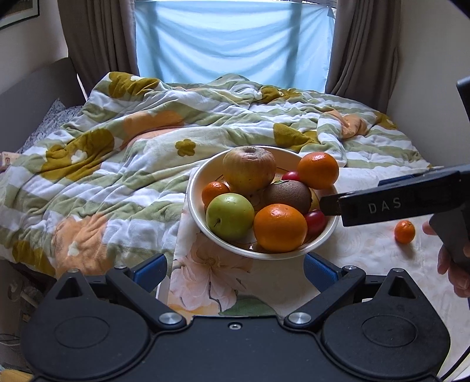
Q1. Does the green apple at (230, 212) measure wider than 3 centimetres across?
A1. Yes.

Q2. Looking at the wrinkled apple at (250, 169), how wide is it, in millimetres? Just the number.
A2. 70

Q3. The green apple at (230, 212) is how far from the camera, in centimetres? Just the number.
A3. 22.6

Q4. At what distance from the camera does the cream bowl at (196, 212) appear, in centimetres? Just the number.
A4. 24.8

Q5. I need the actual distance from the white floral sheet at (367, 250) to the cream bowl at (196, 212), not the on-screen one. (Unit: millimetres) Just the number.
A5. 226

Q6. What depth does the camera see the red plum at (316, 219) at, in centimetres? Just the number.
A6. 24.3

